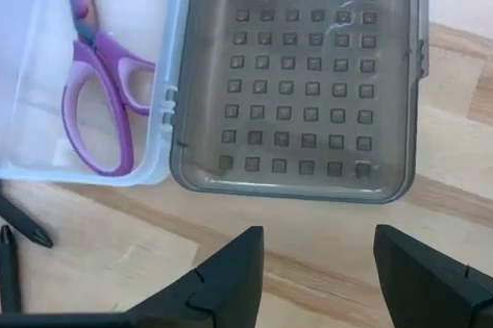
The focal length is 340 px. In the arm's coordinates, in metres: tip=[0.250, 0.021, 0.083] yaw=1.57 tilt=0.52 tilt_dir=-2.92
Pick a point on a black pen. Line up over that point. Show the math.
Black pen: at (19, 220)
Where the gripper would land: (333, 242)
Gap right in the image ≈ -0.202 m
Gap up in the image ≈ 0.013 m
Image right, in the arm's axes = (cos(yaw), sin(yaw)) = (cos(1.57), sin(1.57)) = (0.001, 1.000)
Image up, in the arm's axes = (-sin(yaw), cos(yaw)) = (-1.000, 0.001)
Move = gap right × image right + gap up × image up = -0.202 × (0.001, 1.000) + 0.013 × (-1.000, 0.001) = (-0.013, -0.202) m
Goal = tip + move = (0.250, 0.021) + (-0.013, -0.202) = (0.237, -0.181) m
Length of the move = √((-0.013)² + (-0.202)²) = 0.202 m
Lined up before moving (within 0.02 m)? 0.202 ≥ 0.02, so no
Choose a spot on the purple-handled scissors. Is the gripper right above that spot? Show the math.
Purple-handled scissors: at (104, 61)
Where the gripper would land: (333, 242)
Gap right in the image ≈ -0.150 m
Gap up in the image ≈ 0.119 m
Image right, in the arm's axes = (cos(yaw), sin(yaw)) = (cos(1.57), sin(1.57)) = (0.001, 1.000)
Image up, in the arm's axes = (-sin(yaw), cos(yaw)) = (-1.000, 0.001)
Move = gap right × image right + gap up × image up = -0.150 × (0.001, 1.000) + 0.119 × (-1.000, 0.001) = (-0.119, -0.150) m
Goal = tip + move = (0.250, 0.021) + (-0.119, -0.150) = (0.131, -0.129) m
Length of the move = √((-0.119)² + (-0.150)²) = 0.191 m
Lined up (within 0.02 m)? 0.191 ≥ 0.02, so no
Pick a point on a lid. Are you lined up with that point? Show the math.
Lid: at (292, 76)
Where the gripper would land: (333, 242)
Gap right in the image ≈ -0.025 m
Gap up in the image ≈ 0.105 m
Image right, in the arm's axes = (cos(yaw), sin(yaw)) = (cos(1.57), sin(1.57)) = (0.001, 1.000)
Image up, in the arm's axes = (-sin(yaw), cos(yaw)) = (-1.000, 0.001)
Move = gap right × image right + gap up × image up = -0.025 × (0.001, 1.000) + 0.105 × (-1.000, 0.001) = (-0.105, -0.025) m
Goal = tip + move = (0.250, 0.021) + (-0.105, -0.025) = (0.145, -0.004) m
Length of the move = √((-0.105)² + (-0.025)²) = 0.108 m
Lined up (within 0.02 m)? 0.108 ≥ 0.02, so no
